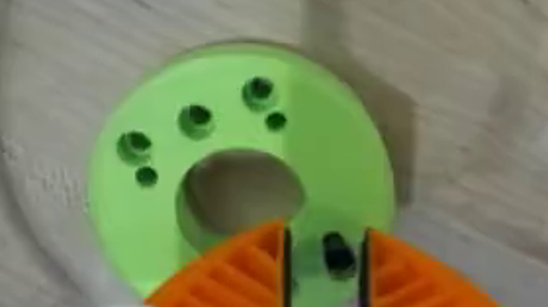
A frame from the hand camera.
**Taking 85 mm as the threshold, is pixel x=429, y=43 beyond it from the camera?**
Yep

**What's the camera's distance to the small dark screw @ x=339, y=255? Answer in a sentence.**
In camera coordinates, the small dark screw @ x=339, y=255 has a depth of 218 mm.

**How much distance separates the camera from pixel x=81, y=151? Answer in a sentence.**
Pixel x=81, y=151 sits 225 mm from the camera.

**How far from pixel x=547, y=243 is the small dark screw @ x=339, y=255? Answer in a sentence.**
As the crow flies, the small dark screw @ x=339, y=255 to pixel x=547, y=243 is 70 mm.

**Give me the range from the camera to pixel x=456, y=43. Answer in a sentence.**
Pixel x=456, y=43 appears at a camera distance of 208 mm.

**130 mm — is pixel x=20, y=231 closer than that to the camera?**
Nope

